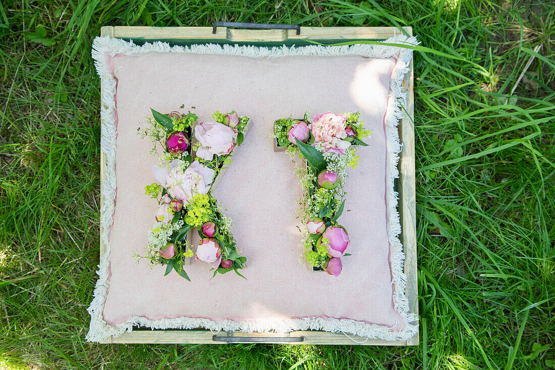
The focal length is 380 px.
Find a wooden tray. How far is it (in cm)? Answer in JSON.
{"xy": [401, 181], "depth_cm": 60.0}
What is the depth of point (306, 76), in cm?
58.1
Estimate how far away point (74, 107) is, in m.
0.633
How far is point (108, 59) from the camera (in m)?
0.587
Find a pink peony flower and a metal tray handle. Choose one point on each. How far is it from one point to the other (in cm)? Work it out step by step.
Pink peony flower: at (184, 179), depth ≈ 49.5 cm
Metal tray handle: at (253, 26), depth ≈ 57.4 cm
Offset across the image ≈ 24.8 cm
Depth offset = 57.4 - 49.5 = 7.9 cm
Distance = sqrt(offset across the image^2 + depth offset^2) = sqrt(24.8^2 + 7.9^2) = 26.0 cm
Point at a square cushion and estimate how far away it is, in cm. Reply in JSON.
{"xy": [254, 191], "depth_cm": 57.3}
